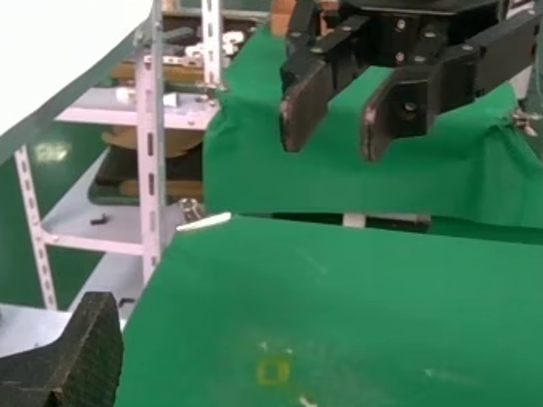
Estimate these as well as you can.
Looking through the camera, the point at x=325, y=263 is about 83.9 cm away.
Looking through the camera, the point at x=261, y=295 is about 77.4 cm away.
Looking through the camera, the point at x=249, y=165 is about 139.5 cm away.
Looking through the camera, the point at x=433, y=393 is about 64.7 cm away.
